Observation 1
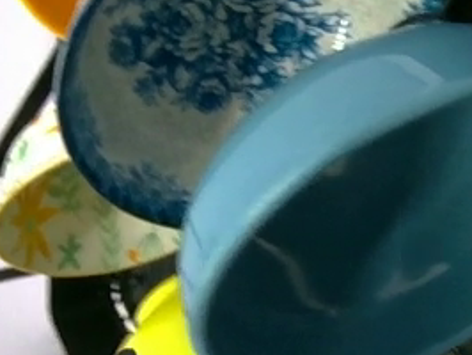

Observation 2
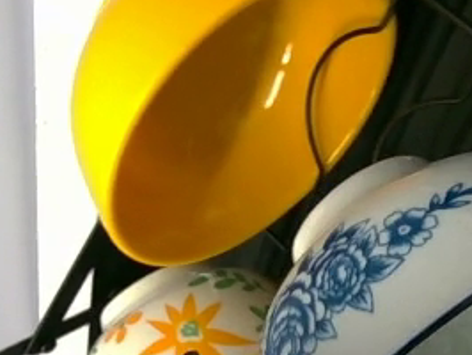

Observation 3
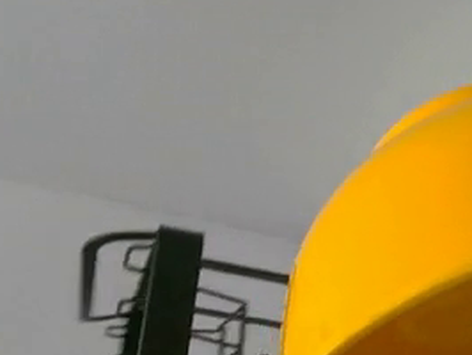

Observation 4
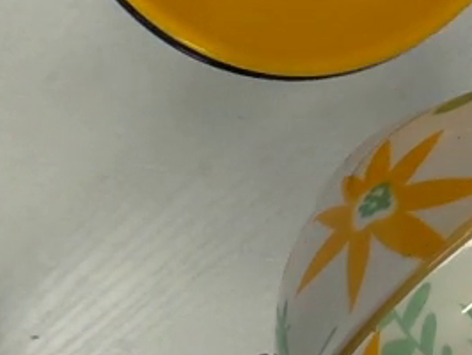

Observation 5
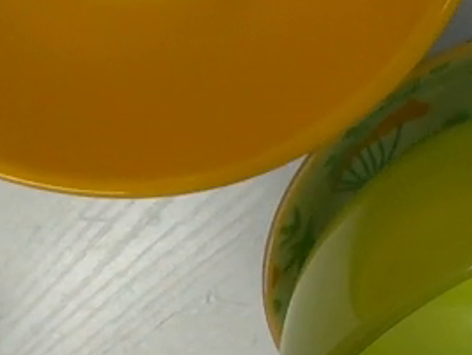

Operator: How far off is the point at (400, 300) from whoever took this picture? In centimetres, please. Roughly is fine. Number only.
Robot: 9
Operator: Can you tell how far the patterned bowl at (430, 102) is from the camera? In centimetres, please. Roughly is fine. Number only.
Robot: 13
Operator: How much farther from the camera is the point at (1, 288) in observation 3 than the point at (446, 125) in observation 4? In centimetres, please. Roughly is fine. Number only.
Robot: 71
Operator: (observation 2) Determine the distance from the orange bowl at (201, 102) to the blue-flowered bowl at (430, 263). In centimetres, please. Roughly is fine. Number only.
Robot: 13
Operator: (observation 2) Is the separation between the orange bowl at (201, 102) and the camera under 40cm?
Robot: yes
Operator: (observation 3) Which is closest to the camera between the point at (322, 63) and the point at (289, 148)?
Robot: point at (322, 63)
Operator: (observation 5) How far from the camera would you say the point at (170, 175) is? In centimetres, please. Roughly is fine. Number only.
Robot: 13
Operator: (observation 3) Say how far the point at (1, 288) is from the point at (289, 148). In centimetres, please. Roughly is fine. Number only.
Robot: 38
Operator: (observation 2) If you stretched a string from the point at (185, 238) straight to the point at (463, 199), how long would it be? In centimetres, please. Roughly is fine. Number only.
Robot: 12
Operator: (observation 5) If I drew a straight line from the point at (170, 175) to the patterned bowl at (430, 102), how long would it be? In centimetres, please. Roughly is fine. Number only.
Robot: 5
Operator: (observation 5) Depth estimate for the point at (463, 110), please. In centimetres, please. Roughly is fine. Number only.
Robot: 13
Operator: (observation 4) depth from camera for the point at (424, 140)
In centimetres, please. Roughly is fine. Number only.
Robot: 12
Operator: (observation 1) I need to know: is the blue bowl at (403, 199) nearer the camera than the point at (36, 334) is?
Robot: yes
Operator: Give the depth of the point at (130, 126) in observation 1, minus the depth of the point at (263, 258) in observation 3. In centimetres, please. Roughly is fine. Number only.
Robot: -68
